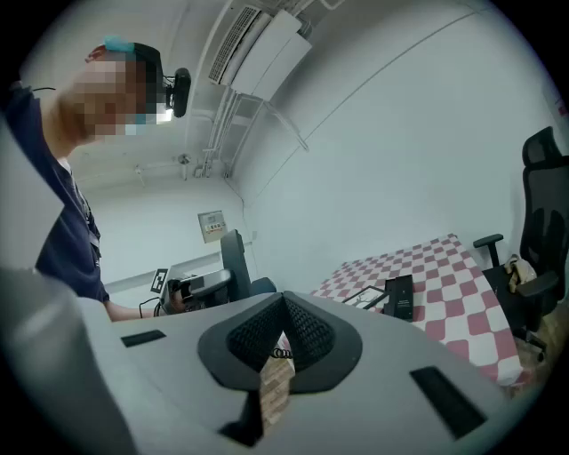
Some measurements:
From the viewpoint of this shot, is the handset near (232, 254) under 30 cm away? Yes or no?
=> Yes.
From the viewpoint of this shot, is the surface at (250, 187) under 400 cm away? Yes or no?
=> Yes.
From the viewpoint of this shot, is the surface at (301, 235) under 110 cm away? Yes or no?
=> No.
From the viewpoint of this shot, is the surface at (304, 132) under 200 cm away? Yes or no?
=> Yes.
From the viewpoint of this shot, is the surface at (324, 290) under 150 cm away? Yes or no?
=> Yes.
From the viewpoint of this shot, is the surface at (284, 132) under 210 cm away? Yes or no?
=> Yes.
